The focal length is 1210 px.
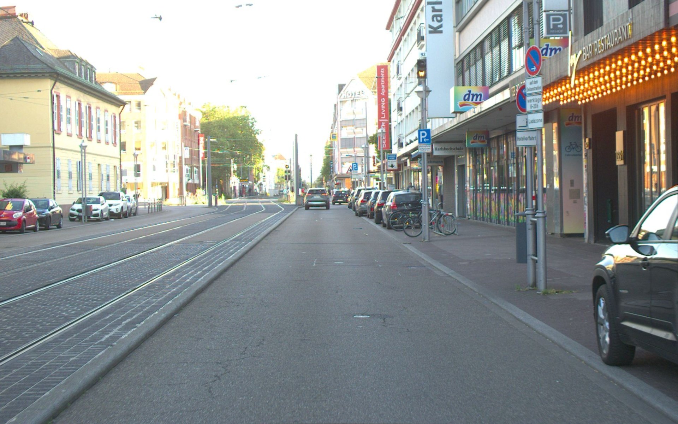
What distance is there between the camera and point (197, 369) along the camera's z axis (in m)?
10.2

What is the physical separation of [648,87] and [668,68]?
11.7ft

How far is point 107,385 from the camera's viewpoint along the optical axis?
923 cm

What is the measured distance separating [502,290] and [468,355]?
21.8 feet

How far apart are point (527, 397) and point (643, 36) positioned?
9973mm

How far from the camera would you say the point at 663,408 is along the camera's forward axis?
840 cm

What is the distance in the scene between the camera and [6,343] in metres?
11.4

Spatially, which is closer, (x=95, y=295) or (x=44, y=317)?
(x=44, y=317)

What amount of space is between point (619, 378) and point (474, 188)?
46718mm

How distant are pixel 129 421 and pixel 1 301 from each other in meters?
8.54

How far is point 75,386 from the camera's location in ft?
28.6

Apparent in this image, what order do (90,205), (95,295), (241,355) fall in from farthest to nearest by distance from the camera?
1. (90,205)
2. (95,295)
3. (241,355)

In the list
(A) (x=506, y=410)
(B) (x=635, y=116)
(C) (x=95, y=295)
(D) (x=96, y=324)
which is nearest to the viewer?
(A) (x=506, y=410)

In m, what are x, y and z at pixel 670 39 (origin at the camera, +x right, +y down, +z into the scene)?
(4.68, -2.34, 16.95)

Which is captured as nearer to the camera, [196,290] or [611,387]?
[611,387]

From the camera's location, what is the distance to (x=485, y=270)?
72.6 ft

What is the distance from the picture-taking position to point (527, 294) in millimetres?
16833

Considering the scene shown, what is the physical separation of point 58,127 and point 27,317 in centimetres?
6295

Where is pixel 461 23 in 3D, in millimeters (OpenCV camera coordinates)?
(5622, -8283, 54819)

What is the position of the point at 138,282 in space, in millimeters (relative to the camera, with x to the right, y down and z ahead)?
(-3065, 1149, 18675)

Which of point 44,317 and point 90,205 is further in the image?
point 90,205

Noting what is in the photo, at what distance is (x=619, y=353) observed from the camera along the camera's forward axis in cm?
1000

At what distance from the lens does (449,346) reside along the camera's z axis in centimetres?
1169
